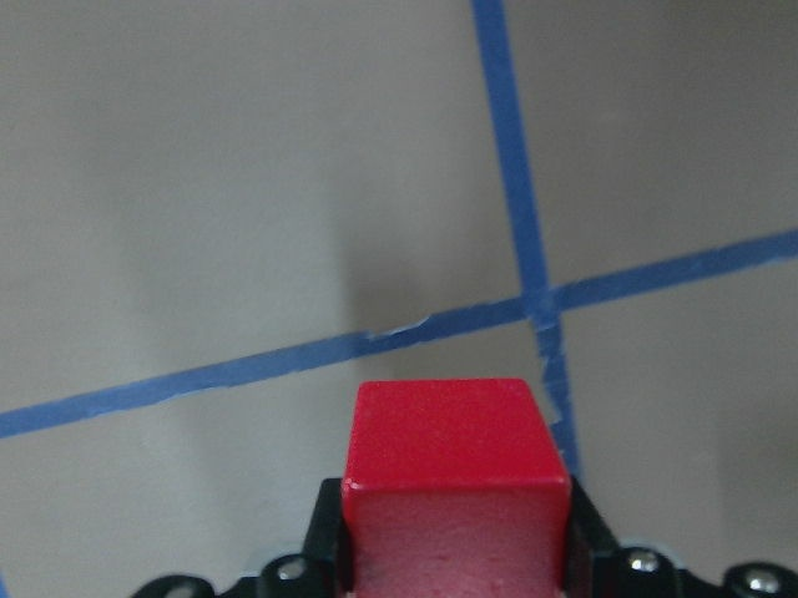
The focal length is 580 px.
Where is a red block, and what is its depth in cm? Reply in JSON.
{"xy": [458, 482], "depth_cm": 13.7}
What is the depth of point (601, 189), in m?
0.222
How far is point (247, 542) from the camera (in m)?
0.247
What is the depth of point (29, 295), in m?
0.225
